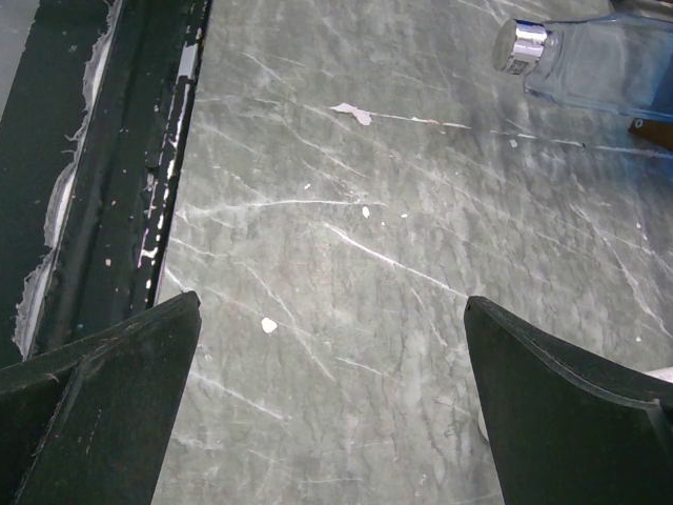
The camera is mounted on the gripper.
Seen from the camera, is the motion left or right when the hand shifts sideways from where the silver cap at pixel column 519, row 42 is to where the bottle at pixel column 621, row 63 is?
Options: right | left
right
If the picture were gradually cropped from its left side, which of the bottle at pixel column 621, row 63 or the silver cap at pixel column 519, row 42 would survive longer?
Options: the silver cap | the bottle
the bottle
